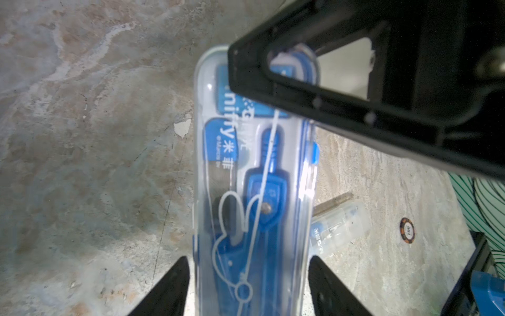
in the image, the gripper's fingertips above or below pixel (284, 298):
Above
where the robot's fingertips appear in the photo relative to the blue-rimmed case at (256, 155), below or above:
Below
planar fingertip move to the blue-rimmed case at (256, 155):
Right by 0.3 cm, up by 5.5 cm
